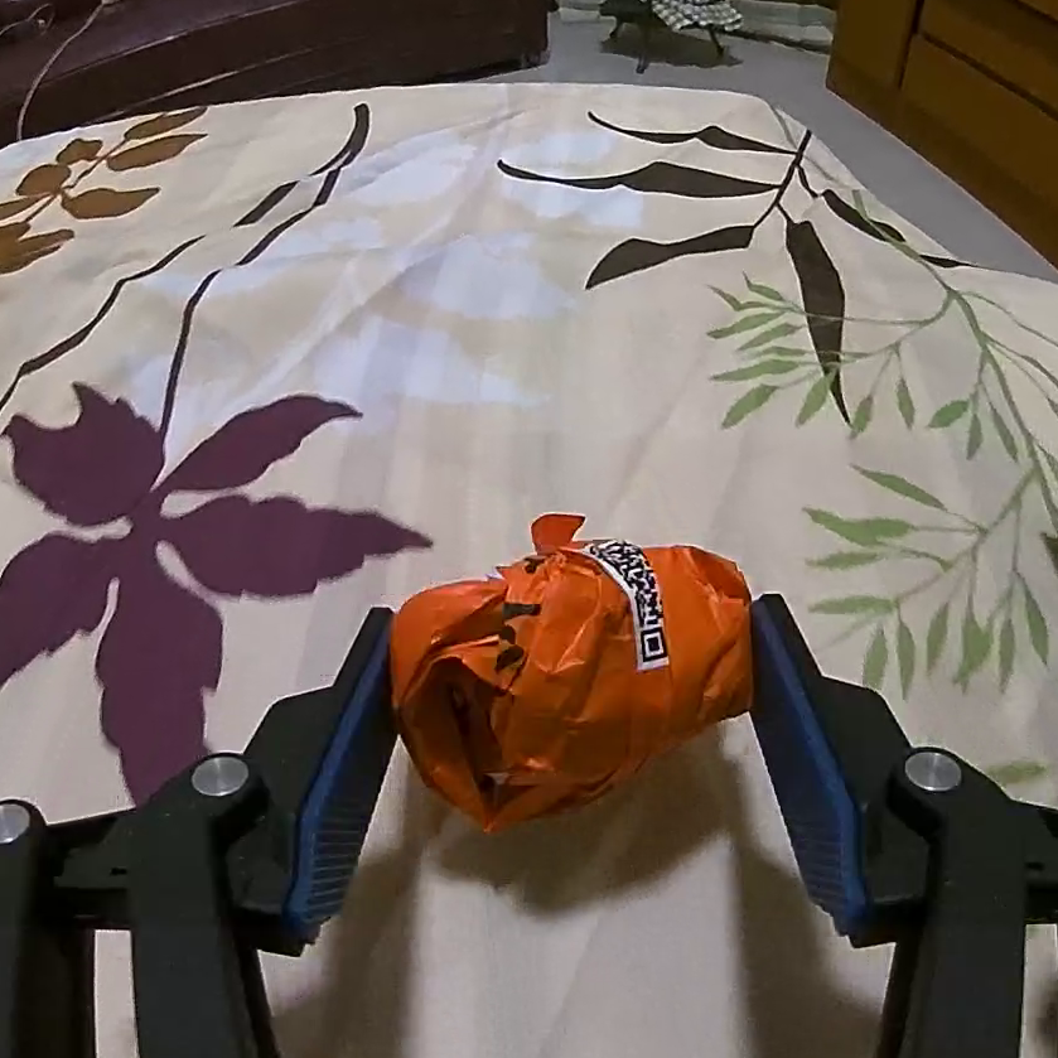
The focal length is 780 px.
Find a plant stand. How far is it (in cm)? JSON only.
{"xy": [622, 3], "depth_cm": 194.0}
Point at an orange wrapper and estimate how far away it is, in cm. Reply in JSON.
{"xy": [579, 663], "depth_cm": 9.4}
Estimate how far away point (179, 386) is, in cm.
19.7
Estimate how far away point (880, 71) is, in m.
1.689
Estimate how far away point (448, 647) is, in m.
0.097
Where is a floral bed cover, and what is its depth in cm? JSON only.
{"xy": [61, 469], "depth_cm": 17.4}
